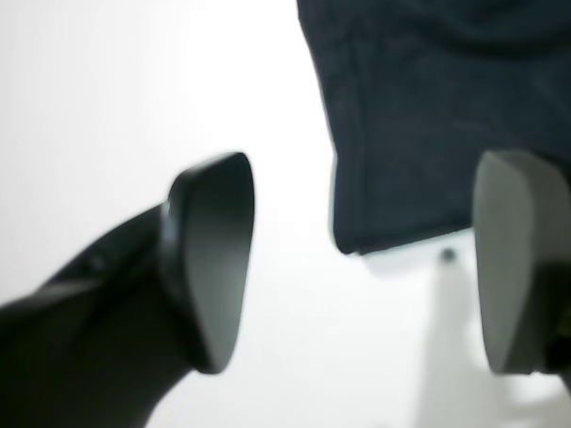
**Is the distance from the camera to the spot at pixel [564, 148] smaller than the distance from the camera to the spot at pixel [401, 179]?**
Yep.

**Please compare the spot at pixel [424, 278] and the spot at pixel [59, 12] and say which is nearer to the camera.**
The spot at pixel [424, 278].

**Which is the closer of the two, the spot at pixel [317, 173] or the spot at pixel [231, 118]?**
The spot at pixel [317, 173].

**how far away is the spot at pixel [515, 420] from the camera in this shot
Roughly is fine.**
0.21 m.

**Between the spot at pixel [564, 148] and the spot at pixel [231, 118], how far is it? Roughly is fine.**
0.21 m.

**What distance separates the spot at pixel [401, 179] from the spot at pixel [59, 12]? Roughly is fine.**
0.39 m.

